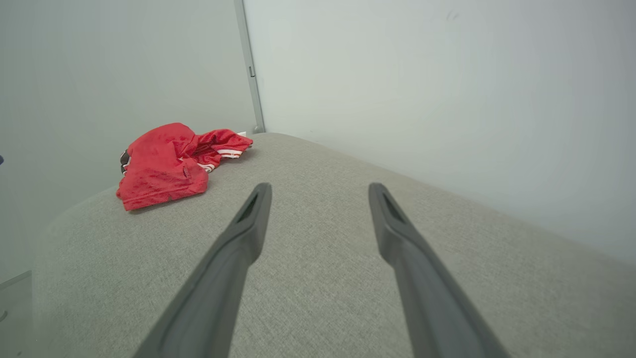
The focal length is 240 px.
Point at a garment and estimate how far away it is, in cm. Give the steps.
Location: (164, 169)
Edge pixels: (124, 174), (252, 142)
Size in the image = sqrt((252 - 124)**2 + (174 - 142)**2) = 132 px
Physical size ~ 21.8 cm
Depth = focal length * physical size / size in the image = 240 * 21.8 / 132 = 39.6 cm
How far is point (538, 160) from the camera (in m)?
0.42
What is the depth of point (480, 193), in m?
0.51
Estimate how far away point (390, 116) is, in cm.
59.1
